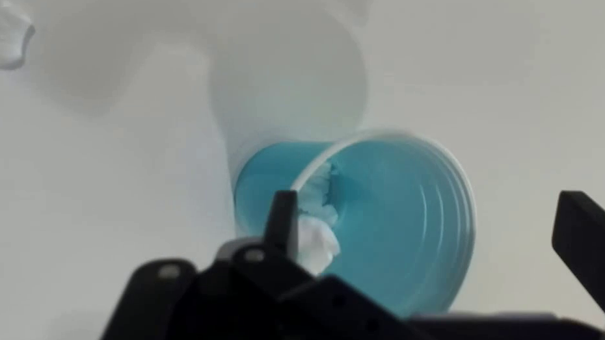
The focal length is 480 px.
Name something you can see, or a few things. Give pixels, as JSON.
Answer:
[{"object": "white scrap", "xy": [317, 244]}]

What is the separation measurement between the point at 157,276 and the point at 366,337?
50 mm

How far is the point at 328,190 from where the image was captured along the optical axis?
29.0cm

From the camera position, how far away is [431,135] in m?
0.32

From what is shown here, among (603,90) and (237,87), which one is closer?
(237,87)

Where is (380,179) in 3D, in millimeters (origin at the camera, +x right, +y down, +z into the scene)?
(41, 5, 251)

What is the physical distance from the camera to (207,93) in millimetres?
262

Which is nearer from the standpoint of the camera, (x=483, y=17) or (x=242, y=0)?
(x=242, y=0)

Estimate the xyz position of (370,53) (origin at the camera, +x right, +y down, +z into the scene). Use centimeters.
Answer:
(4.3, -7.3, 29.6)

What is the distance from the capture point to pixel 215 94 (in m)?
0.26

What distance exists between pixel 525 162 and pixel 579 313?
0.17 m

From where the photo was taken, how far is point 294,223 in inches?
5.55

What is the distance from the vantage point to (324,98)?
288 millimetres

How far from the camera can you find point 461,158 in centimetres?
33.9

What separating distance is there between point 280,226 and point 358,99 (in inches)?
7.06

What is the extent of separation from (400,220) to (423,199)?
0.03m

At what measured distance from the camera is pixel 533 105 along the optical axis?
358 millimetres

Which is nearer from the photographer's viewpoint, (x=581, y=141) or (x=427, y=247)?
(x=427, y=247)
